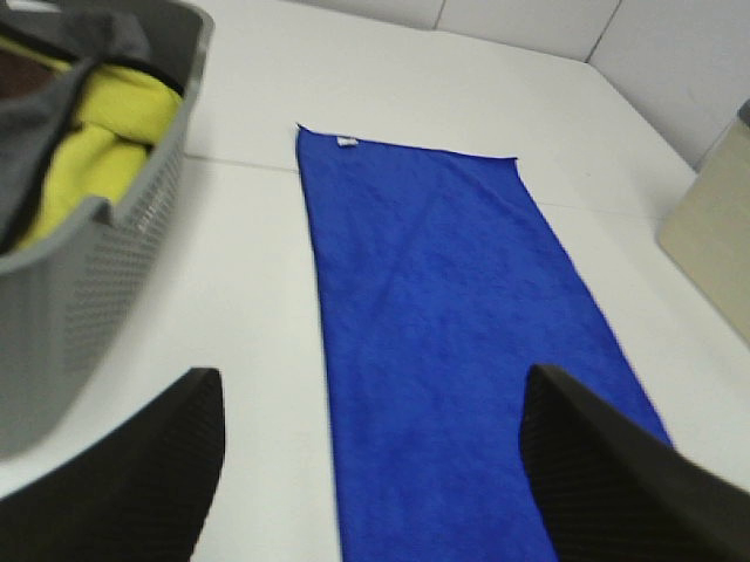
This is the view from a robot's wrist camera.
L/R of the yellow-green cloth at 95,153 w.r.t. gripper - left
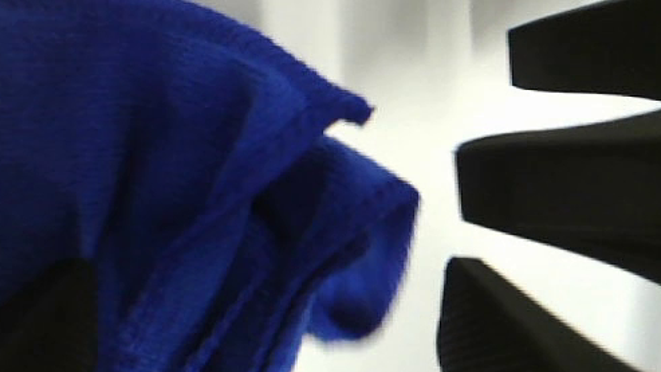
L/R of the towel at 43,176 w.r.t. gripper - left
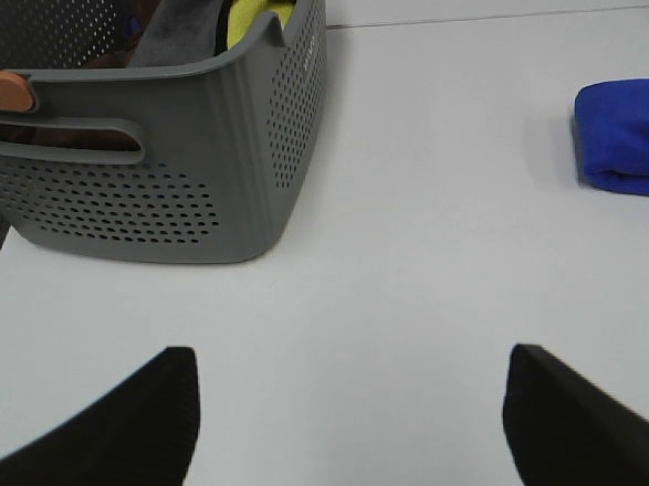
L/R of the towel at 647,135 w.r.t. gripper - right
